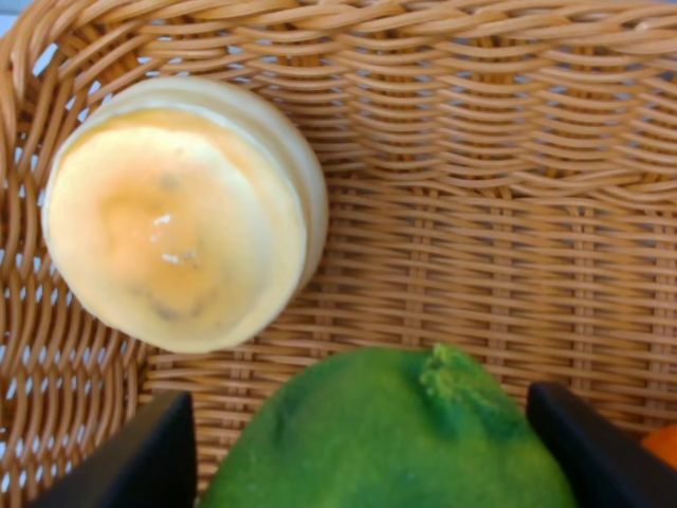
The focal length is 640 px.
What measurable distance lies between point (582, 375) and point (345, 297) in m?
0.08

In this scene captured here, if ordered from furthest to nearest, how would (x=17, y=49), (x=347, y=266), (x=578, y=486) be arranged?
(x=347, y=266)
(x=17, y=49)
(x=578, y=486)

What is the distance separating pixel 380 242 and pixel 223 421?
0.253 feet

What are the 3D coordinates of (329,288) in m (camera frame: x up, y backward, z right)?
(-0.010, -0.210, -0.003)

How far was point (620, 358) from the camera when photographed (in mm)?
200

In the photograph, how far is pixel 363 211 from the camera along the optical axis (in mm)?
214

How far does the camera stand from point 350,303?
0.21 metres

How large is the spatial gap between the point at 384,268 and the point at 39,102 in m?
0.11

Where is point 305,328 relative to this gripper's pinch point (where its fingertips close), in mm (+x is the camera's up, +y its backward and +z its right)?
(8, -87, -15)

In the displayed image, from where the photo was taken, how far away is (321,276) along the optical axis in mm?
211

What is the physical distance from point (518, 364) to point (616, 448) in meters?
0.10

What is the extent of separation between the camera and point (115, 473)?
0.10 metres

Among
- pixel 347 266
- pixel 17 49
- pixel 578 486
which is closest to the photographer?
pixel 578 486

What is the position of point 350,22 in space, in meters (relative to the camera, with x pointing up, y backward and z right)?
(0.062, -0.169, 0.004)

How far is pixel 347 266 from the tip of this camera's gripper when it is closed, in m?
0.10

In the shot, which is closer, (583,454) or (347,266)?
(583,454)

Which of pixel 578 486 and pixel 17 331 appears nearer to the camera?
pixel 578 486

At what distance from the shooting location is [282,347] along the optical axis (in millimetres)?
208

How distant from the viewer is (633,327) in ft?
0.66

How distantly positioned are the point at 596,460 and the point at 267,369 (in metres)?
0.12

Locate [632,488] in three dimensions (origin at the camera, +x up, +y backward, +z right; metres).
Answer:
(-0.035, -0.098, 0.045)

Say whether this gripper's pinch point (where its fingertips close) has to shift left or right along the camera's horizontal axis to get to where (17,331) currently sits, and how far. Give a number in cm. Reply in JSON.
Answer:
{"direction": "left", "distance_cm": 9.5}

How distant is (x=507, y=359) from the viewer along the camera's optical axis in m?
0.20

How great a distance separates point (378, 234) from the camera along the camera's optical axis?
21.2 cm

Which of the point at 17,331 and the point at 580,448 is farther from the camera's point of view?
the point at 17,331

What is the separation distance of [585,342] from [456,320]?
0.04 m
